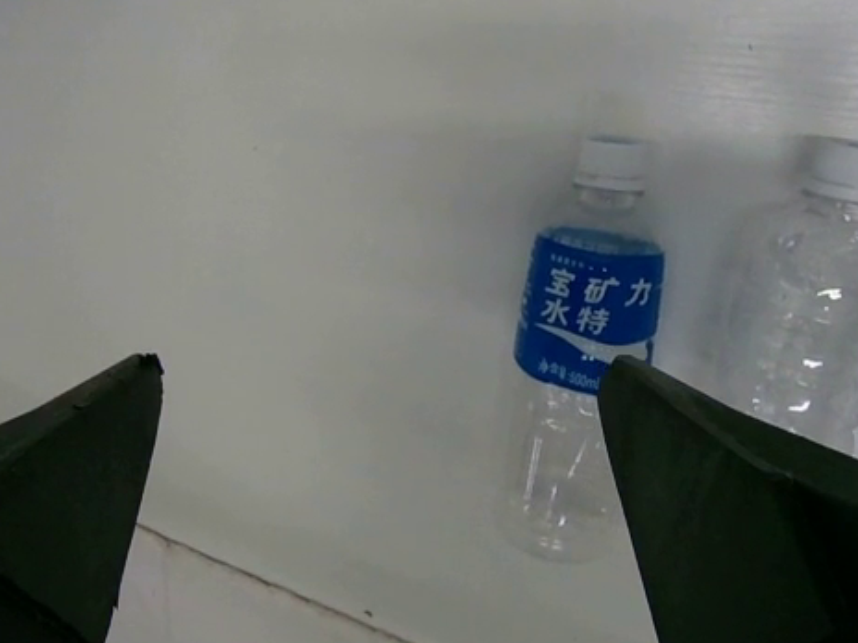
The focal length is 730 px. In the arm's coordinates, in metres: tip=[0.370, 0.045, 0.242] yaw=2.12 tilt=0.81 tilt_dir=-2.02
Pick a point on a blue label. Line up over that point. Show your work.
Blue label: pixel (590, 294)
Going straight down, the gripper lands at: (621, 227)
Error right in the image ≈ -0.005 m
Error up in the image ≈ -0.026 m
Image right, in the arm's axes = (cos(yaw), sin(yaw)) = (cos(2.12), sin(2.12)) = (-0.522, 0.853)
Image up, in the arm's axes = (-sin(yaw), cos(yaw)) = (-0.853, -0.522)
Move = error right × image right + error up × image up = -0.005 × (-0.522, 0.853) + (-0.026) × (-0.853, -0.522) = (0.025, 0.009) m
Target = tip + move = (0.370, 0.045) + (0.025, 0.009) = (0.395, 0.054) m
Length of the move = √(0.025² + 0.009²) = 0.027 m
Lined up to begin with (within 0.02 m)? 0.027 ≥ 0.02, so no
